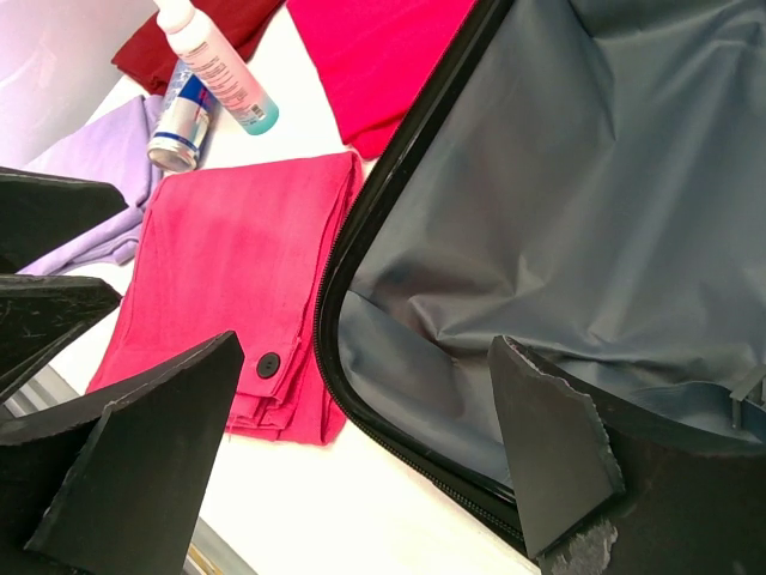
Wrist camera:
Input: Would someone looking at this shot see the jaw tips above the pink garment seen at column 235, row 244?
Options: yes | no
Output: no
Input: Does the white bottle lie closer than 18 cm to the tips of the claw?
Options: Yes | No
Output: No
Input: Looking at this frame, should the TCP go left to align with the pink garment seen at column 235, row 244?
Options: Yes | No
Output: Yes
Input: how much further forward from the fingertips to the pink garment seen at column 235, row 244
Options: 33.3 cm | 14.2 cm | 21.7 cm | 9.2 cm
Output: 21.7 cm
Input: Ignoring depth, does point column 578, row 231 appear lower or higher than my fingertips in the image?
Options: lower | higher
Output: higher
